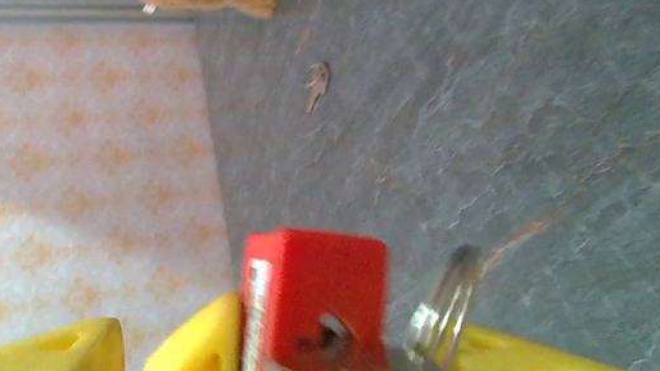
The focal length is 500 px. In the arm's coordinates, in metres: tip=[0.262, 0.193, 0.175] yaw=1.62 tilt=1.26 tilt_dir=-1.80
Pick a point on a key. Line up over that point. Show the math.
Key: at (319, 72)
Where the gripper would land: (270, 341)
Error right in the picture ≈ -0.311 m (measured parallel to the ground, though from here the point appears right of the landing spot)
Error up in the picture ≈ 0.038 m
Picture right, in the arm's axes = (cos(yaw), sin(yaw)) = (cos(1.62), sin(1.62)) = (-0.049, 0.999)
Picture up, in the arm's axes = (-sin(yaw), cos(yaw)) = (-0.999, -0.049)
Move = error right · picture right + error up · picture up = -0.311 · (-0.049, 0.999) + 0.038 · (-0.999, -0.049) = (-0.023, -0.313) m
Target = tip + move = (0.262, 0.193) + (-0.023, -0.313) = (0.239, -0.120) m
Distance to move = √((-0.023)² + (-0.313)²) = 0.314 m
Lined up already (within 0.02 m)? 0.314 ≥ 0.02, so no
